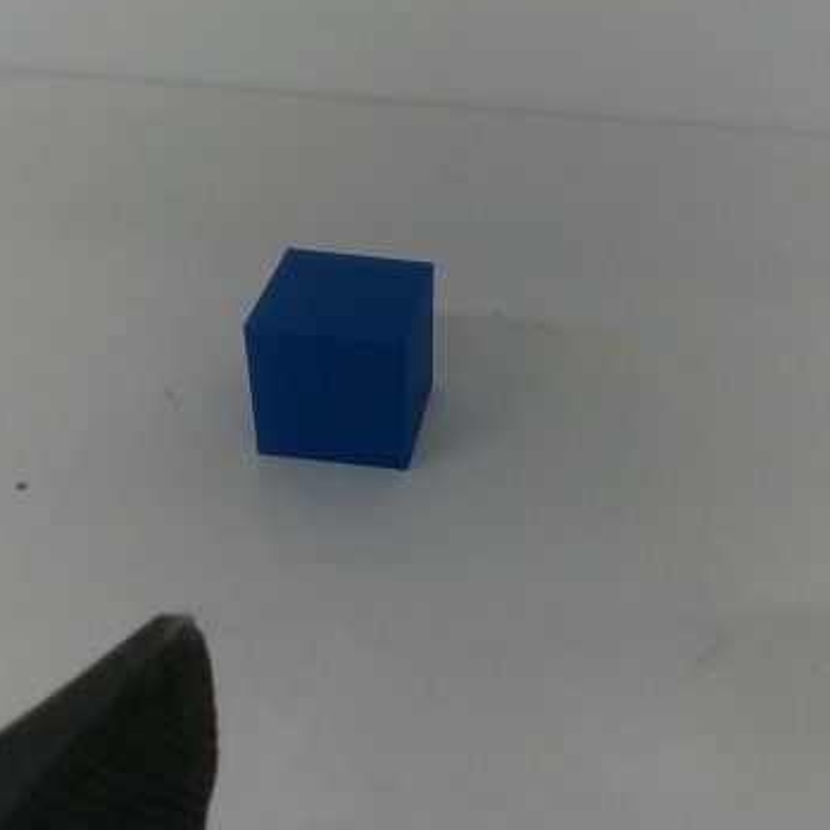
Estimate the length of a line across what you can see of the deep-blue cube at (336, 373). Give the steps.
Actual size ~ 7.2 cm
Edges: (327, 461), (349, 255)
Size in the image = sqrt((349 - 327)**2 + (461 - 255)**2) = 207 px
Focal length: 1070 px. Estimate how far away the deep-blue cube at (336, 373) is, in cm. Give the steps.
Distance = focal length * actual size / size in the image = 1070 * 7.2 / 207 = 37.2 cm
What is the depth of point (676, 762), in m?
0.282
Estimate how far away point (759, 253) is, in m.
0.511
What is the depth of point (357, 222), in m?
0.507
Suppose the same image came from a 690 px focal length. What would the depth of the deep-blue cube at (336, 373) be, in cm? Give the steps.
Distance = focal length * actual size / size in the image = 690 * 7.2 / 207 = 24.0 cm
